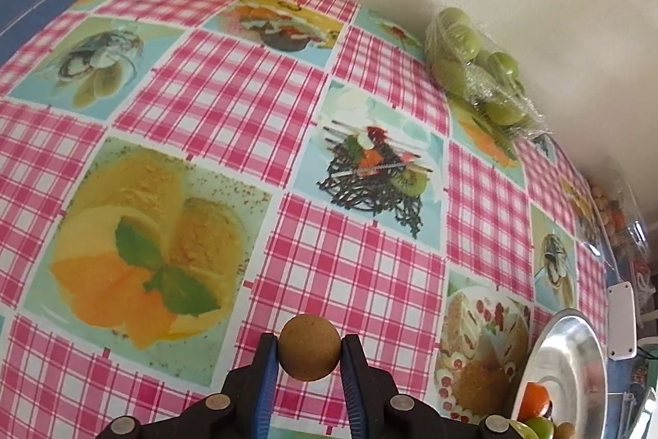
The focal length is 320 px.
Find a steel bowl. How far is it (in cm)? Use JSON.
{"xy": [567, 362], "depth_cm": 24.4}
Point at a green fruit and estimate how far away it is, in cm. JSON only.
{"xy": [544, 429], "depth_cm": 15.4}
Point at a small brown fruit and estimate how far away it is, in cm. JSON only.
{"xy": [309, 341], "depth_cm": 12.1}
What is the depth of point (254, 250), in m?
0.175
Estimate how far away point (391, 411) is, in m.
0.076
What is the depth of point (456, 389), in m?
0.191
